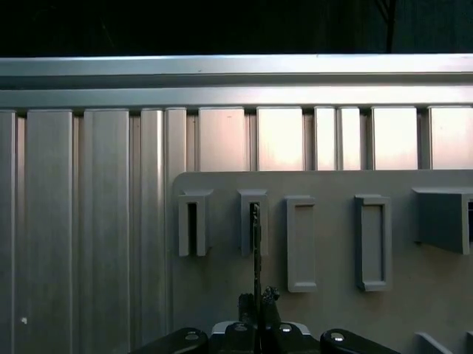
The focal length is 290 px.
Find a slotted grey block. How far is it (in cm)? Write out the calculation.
Location: (373, 250)
Edges: (372, 194), (374, 290)
Size in pixels = √((374 - 372)² + (290 - 194)²) = 96 px
Real size ≈ 5.9 cm
Depth = focal length · real size / size in pixels = 290 · 5.9 / 96 = 17.8 cm
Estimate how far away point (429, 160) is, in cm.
20.0
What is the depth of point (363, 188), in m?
0.193
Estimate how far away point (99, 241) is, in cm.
19.8
